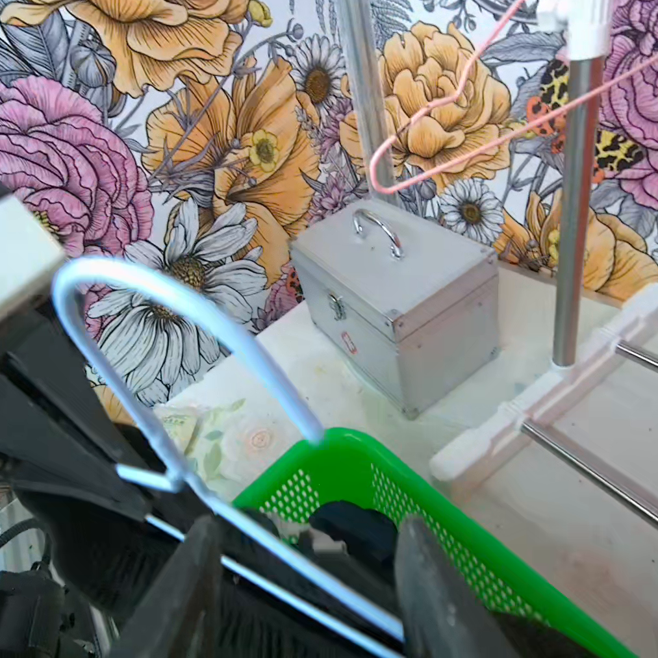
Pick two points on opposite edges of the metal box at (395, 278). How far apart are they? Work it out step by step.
Actual size ≈ 28.1 cm
Edge pixels: (336, 213), (478, 368)
Size in pixels = √((478 − 336)² + (368 − 213)²) = 210 px
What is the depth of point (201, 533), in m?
0.085
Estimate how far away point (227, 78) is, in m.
0.641
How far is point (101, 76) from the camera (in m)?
0.547
